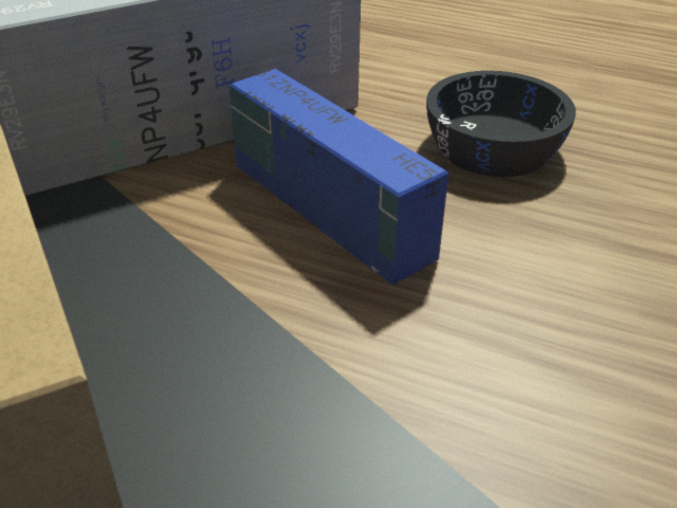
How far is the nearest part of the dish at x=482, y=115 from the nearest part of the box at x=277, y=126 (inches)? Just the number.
1.6
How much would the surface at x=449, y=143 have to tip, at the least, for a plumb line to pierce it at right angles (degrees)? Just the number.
73
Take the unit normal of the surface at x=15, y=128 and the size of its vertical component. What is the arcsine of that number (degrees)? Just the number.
0
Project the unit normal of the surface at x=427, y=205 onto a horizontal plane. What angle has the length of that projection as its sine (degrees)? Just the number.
90
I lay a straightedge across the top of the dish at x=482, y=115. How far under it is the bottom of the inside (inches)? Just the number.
0.6
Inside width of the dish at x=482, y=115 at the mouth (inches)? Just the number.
2.0
